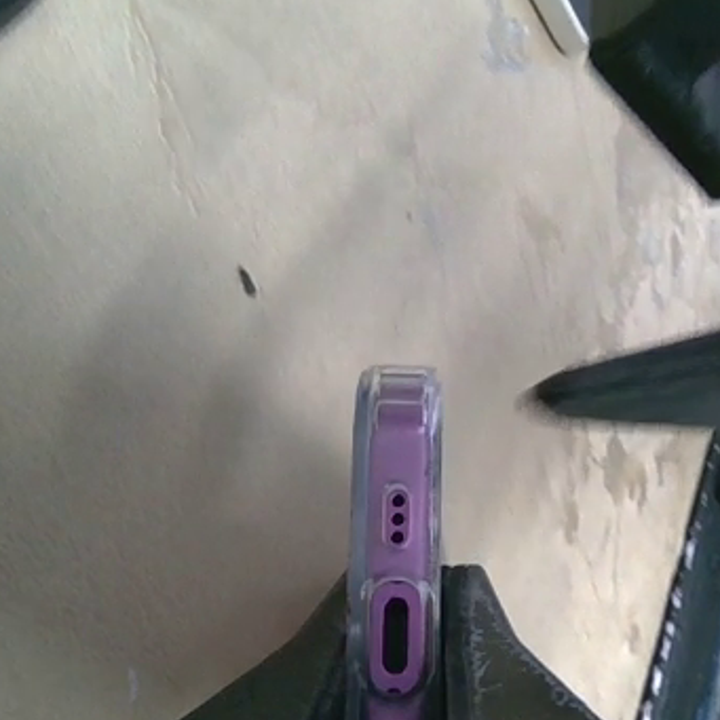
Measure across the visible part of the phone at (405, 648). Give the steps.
True size ≈ 1.0 cm
Edge pixels: (347, 647), (438, 649)
Size in pixels = sqrt((438 - 347)^2 + (649 - 647)^2) = 91 px
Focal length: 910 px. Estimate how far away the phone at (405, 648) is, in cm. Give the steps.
Distance from the camera = focal length * true size / size in pixels = 910 * 1.0 / 91 = 10.0 cm
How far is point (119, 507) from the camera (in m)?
0.174
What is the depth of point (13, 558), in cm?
15.6
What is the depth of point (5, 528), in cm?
15.5
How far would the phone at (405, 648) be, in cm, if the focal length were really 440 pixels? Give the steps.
Distance from the camera = focal length * true size / size in pixels = 440 * 1.0 / 91 = 4.8 cm
